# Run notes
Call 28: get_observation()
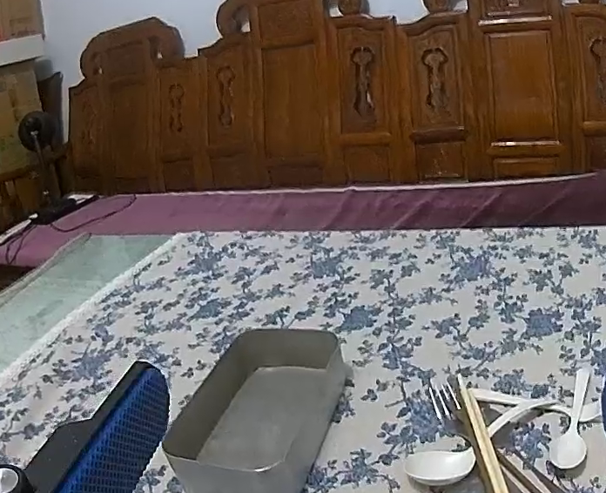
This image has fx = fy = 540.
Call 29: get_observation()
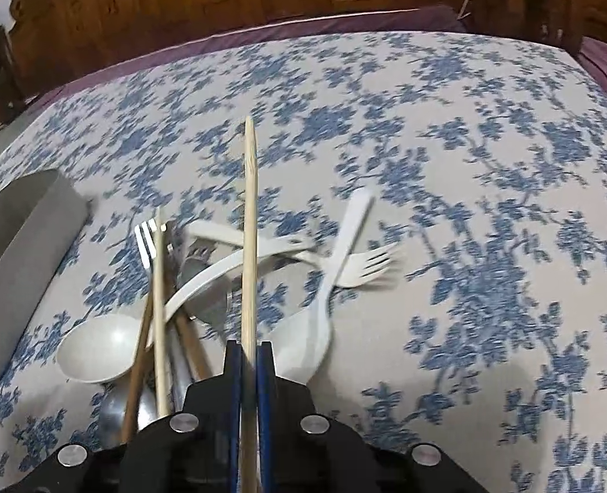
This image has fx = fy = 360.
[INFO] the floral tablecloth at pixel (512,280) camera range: 0.18 m
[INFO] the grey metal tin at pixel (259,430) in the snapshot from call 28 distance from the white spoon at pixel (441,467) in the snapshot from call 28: 0.19 m
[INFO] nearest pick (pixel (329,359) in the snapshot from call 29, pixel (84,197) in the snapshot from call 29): pixel (329,359) in the snapshot from call 29
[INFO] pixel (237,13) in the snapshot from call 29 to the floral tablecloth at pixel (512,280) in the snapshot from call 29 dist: 1.23 m
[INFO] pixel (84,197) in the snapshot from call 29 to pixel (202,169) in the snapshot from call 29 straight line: 0.14 m
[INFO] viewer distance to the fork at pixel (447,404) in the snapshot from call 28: 0.50 m
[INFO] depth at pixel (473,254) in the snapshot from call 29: 0.20 m
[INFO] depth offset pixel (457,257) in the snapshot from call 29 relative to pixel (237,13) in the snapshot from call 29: -0.83 m
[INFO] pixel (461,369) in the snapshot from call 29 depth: 0.16 m
